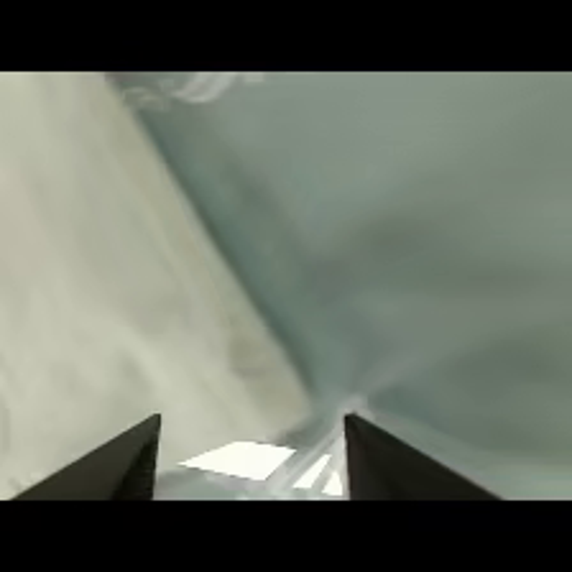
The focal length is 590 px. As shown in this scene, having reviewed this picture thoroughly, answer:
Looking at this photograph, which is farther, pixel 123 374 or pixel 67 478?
pixel 123 374

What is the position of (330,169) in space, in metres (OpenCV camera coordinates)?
(0.022, -0.040, 0.157)

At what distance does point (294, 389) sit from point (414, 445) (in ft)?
0.133

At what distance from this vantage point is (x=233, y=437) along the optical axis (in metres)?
0.209

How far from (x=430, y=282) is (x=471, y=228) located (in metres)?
0.017

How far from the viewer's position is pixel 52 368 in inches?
10.38

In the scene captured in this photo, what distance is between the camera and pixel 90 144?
0.669 ft

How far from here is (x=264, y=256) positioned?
0.178 m

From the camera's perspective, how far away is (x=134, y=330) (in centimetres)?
22.2

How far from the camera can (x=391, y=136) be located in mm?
145

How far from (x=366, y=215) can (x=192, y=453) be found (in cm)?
11.9

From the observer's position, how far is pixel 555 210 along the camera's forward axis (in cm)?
13.0

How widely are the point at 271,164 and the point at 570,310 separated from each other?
0.085 m

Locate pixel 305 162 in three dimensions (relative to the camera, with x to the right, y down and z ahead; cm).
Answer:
(1.6, -4.3, 16.1)

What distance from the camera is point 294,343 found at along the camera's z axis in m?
0.183

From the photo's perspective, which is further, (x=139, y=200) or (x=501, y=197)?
(x=139, y=200)

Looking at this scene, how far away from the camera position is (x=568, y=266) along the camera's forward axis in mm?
132

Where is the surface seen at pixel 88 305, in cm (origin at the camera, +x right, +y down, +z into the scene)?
(-6.4, -0.5, 23.3)

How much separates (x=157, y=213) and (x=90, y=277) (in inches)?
1.85

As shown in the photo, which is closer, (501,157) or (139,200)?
(501,157)
